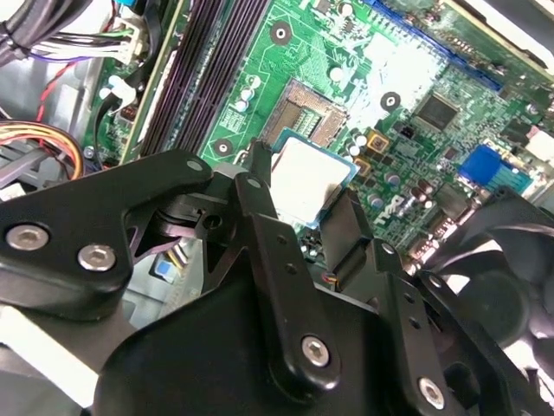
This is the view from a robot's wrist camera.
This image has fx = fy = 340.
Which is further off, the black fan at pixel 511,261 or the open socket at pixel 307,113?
open socket

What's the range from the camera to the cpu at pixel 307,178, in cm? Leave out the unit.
14.9

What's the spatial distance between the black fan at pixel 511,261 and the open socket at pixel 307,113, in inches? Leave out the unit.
5.1

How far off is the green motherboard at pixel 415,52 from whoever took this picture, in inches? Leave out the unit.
7.4

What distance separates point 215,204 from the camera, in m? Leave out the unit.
0.107

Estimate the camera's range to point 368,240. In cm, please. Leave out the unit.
12.6

